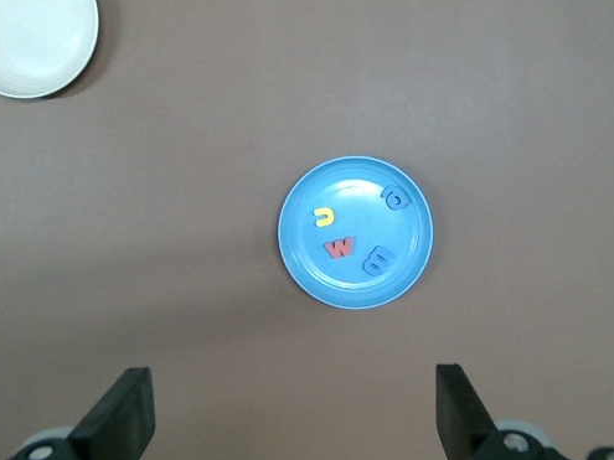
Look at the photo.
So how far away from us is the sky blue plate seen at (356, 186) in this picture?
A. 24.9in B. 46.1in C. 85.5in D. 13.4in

A. 24.9in

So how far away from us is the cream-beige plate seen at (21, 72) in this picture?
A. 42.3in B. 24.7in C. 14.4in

B. 24.7in

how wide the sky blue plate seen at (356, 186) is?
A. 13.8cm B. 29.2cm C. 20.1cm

C. 20.1cm

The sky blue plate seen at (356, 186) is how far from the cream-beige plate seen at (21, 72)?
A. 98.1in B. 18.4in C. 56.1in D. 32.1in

B. 18.4in

